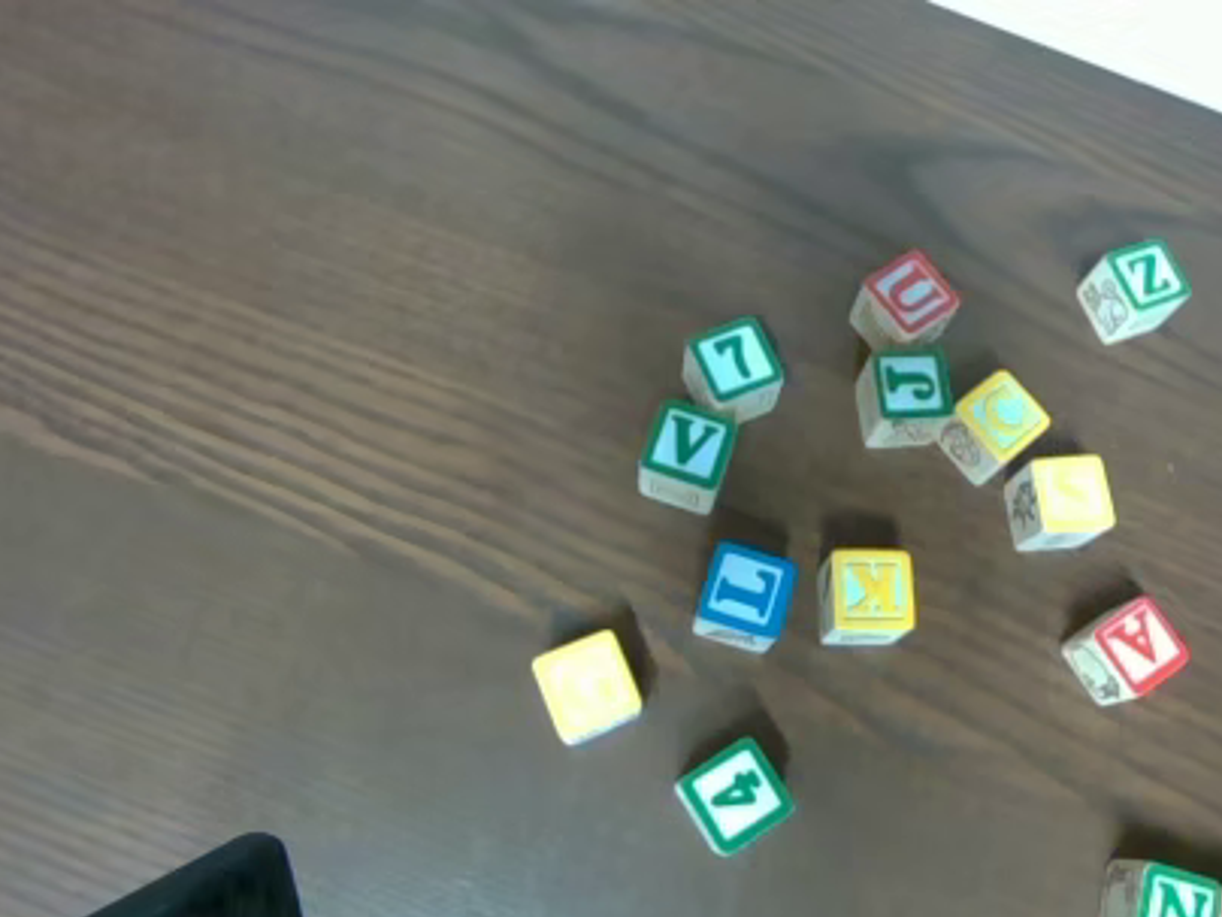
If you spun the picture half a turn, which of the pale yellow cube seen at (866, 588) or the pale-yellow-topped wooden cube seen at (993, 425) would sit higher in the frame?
the pale yellow cube
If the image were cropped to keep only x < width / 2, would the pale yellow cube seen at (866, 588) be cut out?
yes
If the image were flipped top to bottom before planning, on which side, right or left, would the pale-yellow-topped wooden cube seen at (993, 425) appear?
right
